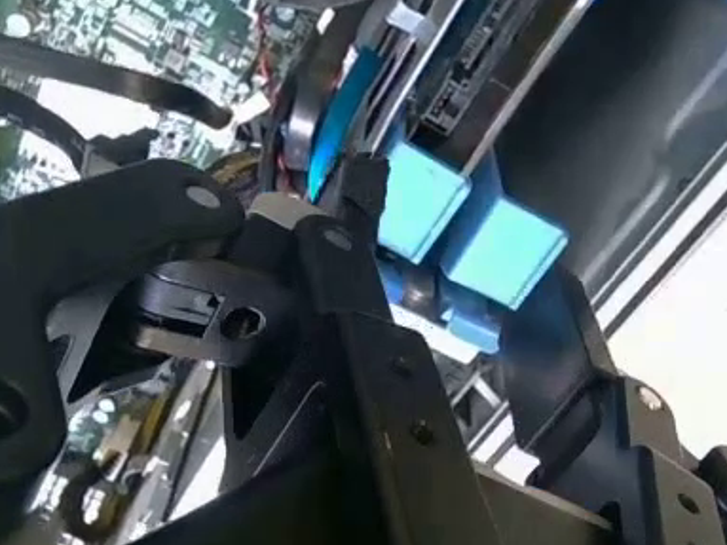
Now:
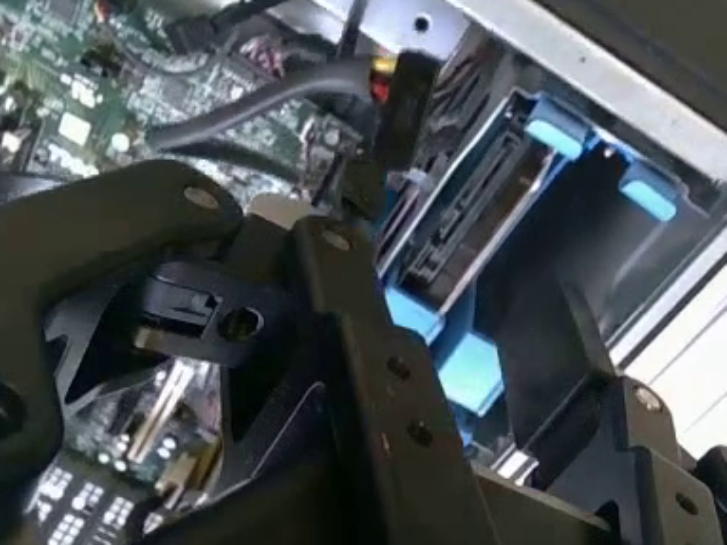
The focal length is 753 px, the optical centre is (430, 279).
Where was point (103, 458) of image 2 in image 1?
hidden
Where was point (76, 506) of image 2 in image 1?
out of view
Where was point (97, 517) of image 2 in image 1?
hidden
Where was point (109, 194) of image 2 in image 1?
on the gripper
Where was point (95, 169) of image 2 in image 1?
out of view
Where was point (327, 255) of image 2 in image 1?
on the gripper
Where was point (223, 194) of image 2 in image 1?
on the gripper
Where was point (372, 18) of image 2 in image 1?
out of view
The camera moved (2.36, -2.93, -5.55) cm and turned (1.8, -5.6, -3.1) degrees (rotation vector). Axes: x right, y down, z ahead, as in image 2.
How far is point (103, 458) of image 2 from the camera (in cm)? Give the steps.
Same point in image 1: hidden, so can't triangulate
Estimated depth ≈ 45.9 cm
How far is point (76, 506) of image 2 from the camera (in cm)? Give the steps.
Same point in image 1: out of view, so can't triangulate
Estimated depth ≈ 45.5 cm
